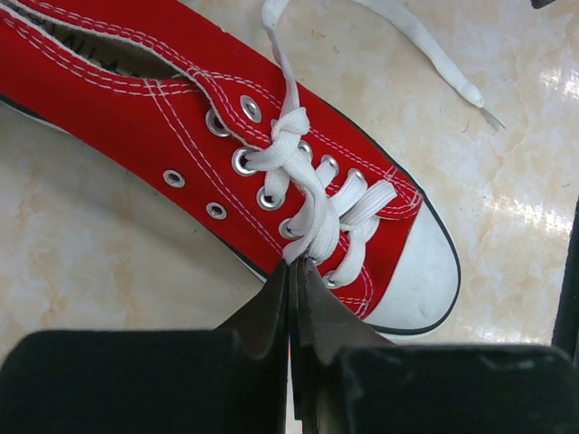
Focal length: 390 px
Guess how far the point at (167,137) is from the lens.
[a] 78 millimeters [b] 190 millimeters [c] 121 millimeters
[c] 121 millimeters
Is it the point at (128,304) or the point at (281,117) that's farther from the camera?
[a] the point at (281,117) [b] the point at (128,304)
[b] the point at (128,304)
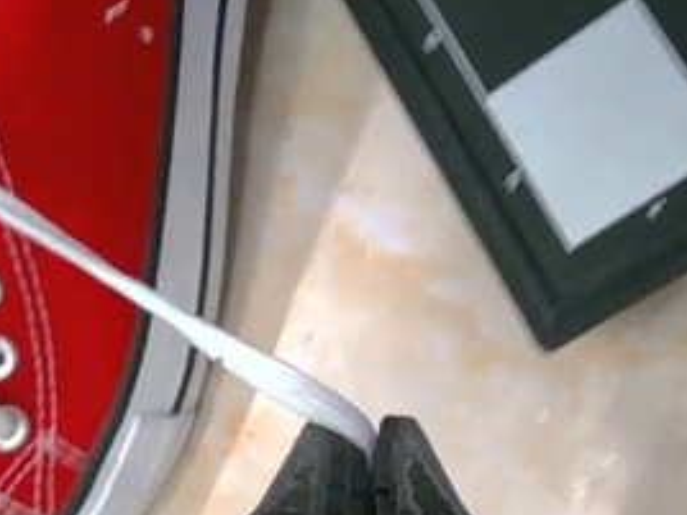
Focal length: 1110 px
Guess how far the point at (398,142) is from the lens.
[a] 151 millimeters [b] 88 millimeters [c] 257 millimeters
[c] 257 millimeters
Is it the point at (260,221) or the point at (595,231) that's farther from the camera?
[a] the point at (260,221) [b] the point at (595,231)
[a] the point at (260,221)
